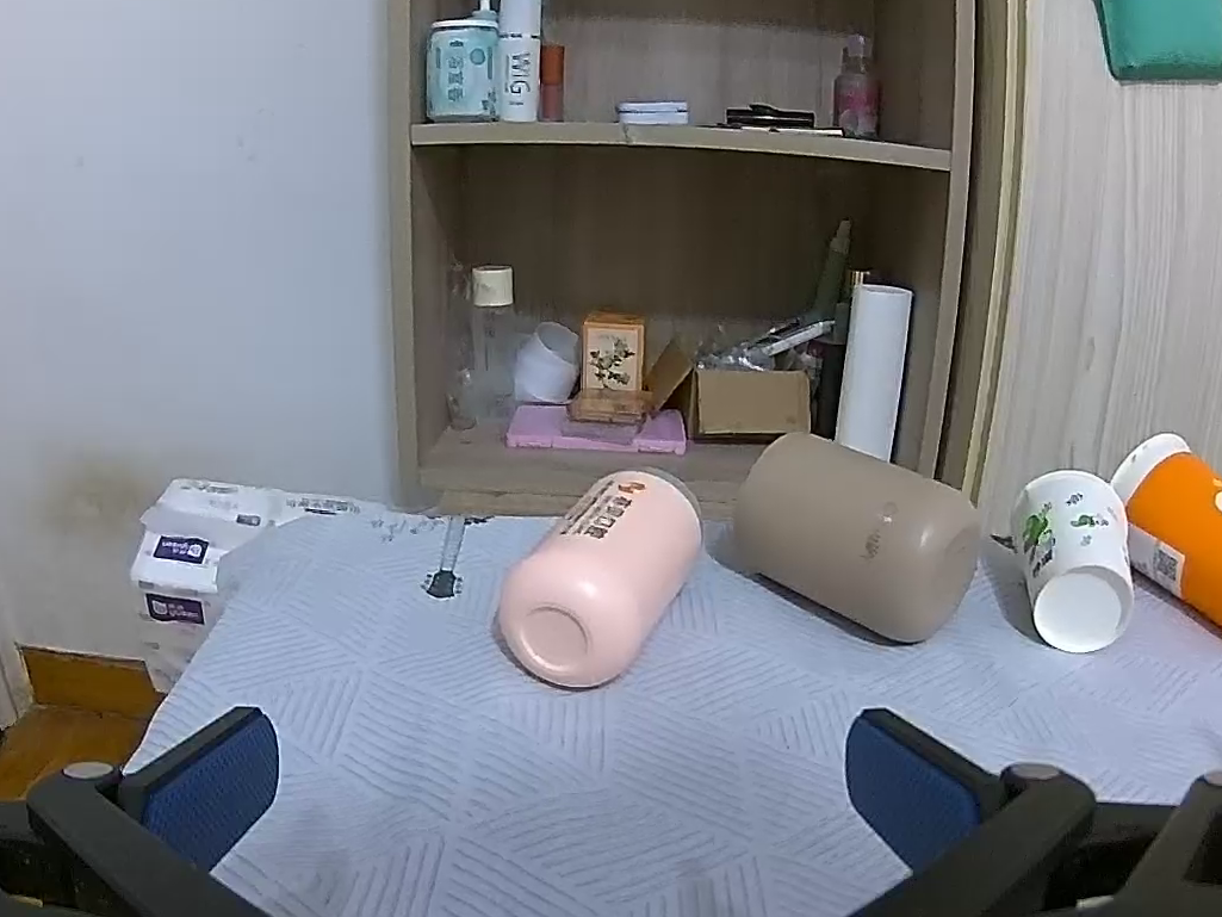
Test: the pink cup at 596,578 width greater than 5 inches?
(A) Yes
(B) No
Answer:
(B)
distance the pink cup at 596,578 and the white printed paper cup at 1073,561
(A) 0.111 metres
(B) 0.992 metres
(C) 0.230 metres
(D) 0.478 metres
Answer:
(C)
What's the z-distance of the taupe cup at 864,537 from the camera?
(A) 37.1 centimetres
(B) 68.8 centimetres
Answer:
(A)
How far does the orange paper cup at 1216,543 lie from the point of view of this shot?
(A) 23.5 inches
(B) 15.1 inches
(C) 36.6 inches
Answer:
(B)
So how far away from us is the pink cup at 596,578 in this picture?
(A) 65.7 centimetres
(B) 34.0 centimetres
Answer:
(B)
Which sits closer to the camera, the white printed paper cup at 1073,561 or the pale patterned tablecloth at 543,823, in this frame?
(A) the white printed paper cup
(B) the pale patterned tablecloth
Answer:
(B)
